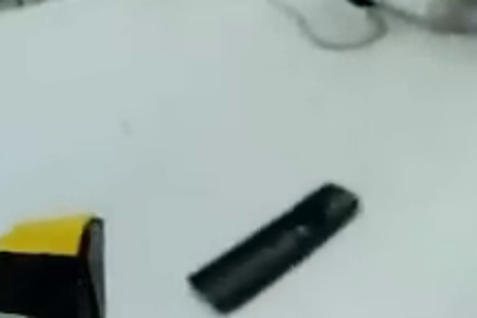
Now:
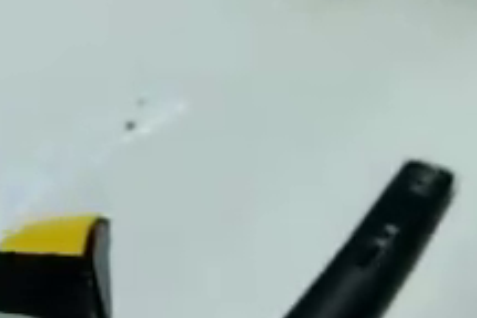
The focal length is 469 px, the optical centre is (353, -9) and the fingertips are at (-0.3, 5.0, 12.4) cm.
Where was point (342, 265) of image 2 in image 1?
[257, 244]
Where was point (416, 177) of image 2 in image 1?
[335, 198]
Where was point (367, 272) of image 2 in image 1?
[272, 253]
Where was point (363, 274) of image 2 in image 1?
[271, 254]
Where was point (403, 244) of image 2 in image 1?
[305, 240]
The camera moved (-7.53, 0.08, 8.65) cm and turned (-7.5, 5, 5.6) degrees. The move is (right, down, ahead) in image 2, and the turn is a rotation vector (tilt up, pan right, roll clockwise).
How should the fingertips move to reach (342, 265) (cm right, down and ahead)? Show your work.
Match in image 1: (257, 244)
Lens distortion: too large to triangulate
Depth ≈ 22.2 cm
Right of the camera ≈ -0.6 cm
Down from the camera ≈ 14.7 cm
Offset = (right, down, depth) − fingertips = (-0.6, 14.7, 22.2) − (-0.3, 5.0, 12.4) = (-0.3, 9.7, 9.8) cm
Between the fingers? no
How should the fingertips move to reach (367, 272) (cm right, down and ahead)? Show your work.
Match in image 1: (272, 253)
Lens distortion: too large to triangulate
Depth ≈ 21.7 cm
Right of the camera ≈ 0.8 cm
Down from the camera ≈ 14.9 cm
Offset = (right, down, depth) − fingertips = (0.8, 14.9, 21.7) − (-0.3, 5.0, 12.4) = (1.1, 9.9, 9.3) cm
Between the fingers? no
